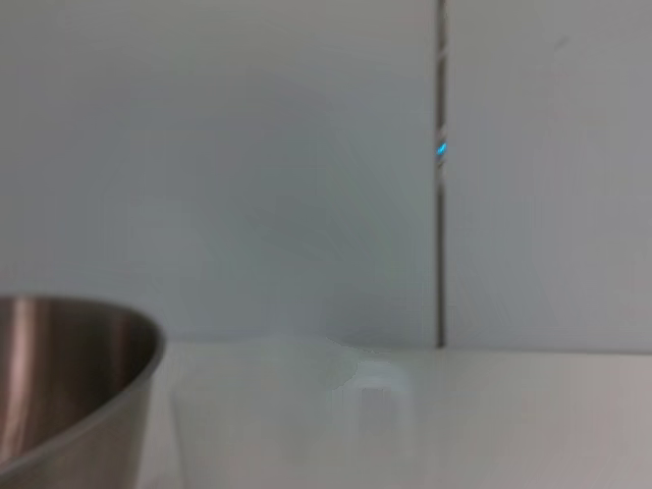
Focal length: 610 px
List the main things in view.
Metal container, translucent white cup with a handle, white surface, pale panels
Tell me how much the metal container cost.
I can't tell the metal container's price from the photo.
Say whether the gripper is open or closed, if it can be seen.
No gripper clearly visible
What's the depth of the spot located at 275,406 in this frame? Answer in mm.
380
